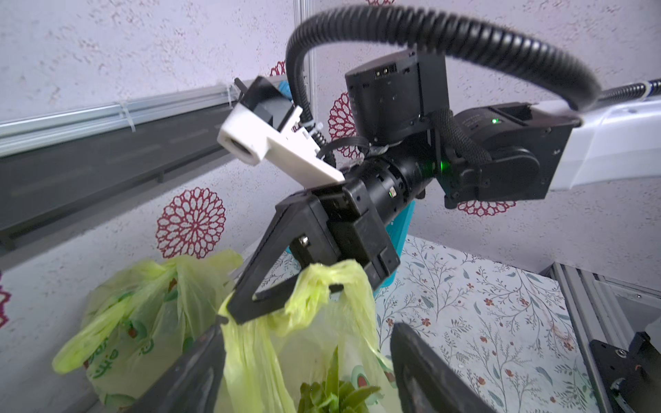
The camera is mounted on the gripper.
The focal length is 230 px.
For this image, is the point at column 325, row 82 less than 100 centimetres away from the camera?

Yep

For this image, is the point at column 429, row 152 less than 30 centimetres away from the camera?

Yep

For this image, is the point at column 40, row 277 less than 10 centimetres away from the camera?

Nope

For this image, is the point at column 105, row 170 less than 10 centimetres away from the camera?

Nope

For this image, is the point at column 572, row 38 less than 20 centimetres away from the camera?

Nope

For this image, is the point at column 172, row 392 less than 10 centimetres away from the camera?

Yep

Would you say the point at column 415, row 229 lies more than 200 centimetres from where the camera is?

Nope

